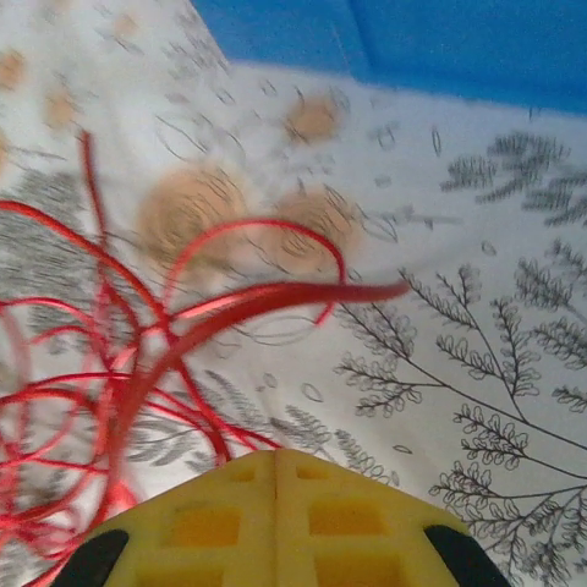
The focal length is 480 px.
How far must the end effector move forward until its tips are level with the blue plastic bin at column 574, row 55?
3.8 centimeters
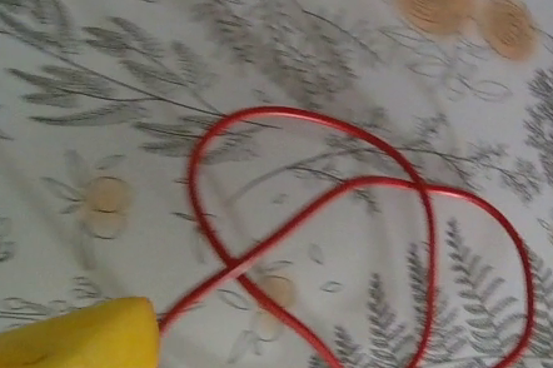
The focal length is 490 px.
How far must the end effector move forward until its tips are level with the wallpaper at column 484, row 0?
14.2 centimeters
